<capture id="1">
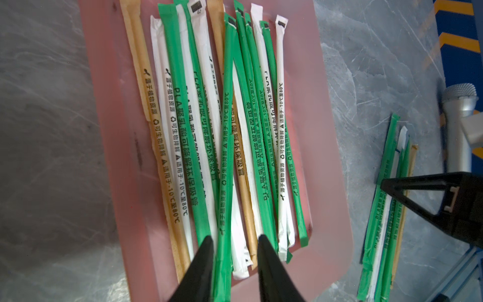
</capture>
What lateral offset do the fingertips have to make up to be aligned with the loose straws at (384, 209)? 22.9 centimeters to the right
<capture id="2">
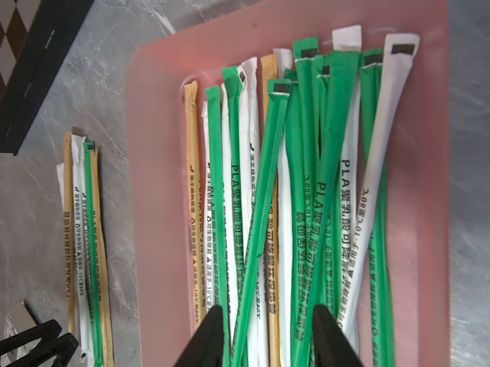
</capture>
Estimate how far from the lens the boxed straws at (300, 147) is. 15.8 centimeters
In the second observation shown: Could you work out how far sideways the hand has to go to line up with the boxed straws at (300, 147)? 1.8 centimeters to the right
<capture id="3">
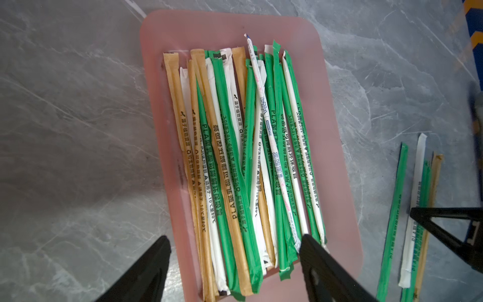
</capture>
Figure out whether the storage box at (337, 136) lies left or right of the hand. Right
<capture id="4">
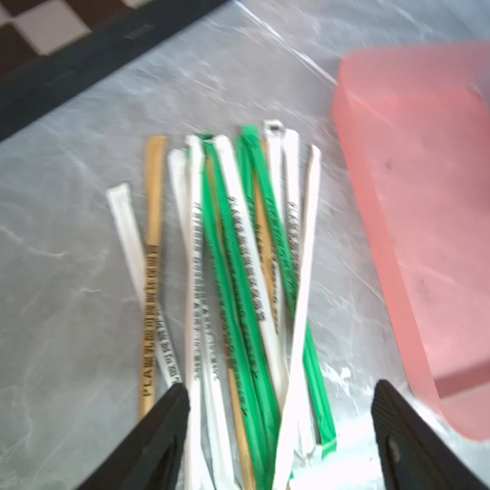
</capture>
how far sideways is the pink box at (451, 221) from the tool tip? 14.6 centimeters to the right
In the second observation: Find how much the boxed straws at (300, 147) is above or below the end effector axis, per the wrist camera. 3.0 centimeters up
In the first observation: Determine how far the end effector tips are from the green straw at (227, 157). 6.6 centimeters
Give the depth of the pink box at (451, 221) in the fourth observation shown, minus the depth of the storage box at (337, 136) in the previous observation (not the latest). 4.7 centimeters
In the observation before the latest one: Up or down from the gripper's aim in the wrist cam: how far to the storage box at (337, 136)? 1.2 centimeters up
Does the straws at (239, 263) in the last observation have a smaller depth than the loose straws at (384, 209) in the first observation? Yes
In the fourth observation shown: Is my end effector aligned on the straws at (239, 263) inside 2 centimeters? No
